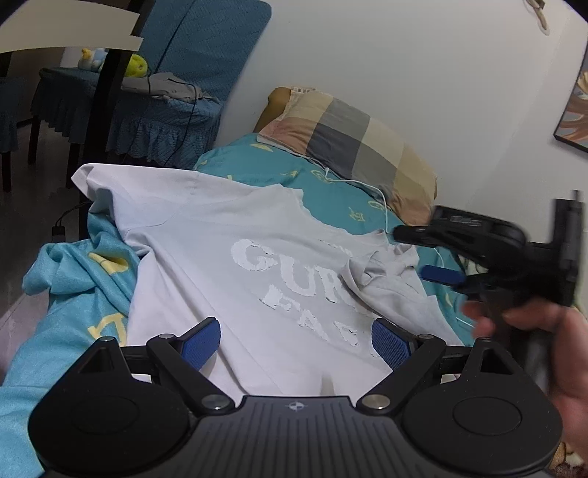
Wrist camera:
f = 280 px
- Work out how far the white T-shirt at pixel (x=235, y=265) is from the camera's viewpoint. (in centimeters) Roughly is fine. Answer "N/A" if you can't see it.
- ~28 cm
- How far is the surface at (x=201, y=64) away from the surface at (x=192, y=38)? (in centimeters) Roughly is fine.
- ~14 cm
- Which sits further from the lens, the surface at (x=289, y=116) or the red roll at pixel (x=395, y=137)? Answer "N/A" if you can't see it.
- N/A
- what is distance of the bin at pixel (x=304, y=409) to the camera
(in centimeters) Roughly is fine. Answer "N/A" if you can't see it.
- N/A
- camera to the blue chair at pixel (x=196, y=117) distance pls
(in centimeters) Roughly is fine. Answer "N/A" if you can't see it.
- ~74 cm
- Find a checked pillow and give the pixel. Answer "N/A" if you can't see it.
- (x=353, y=147)
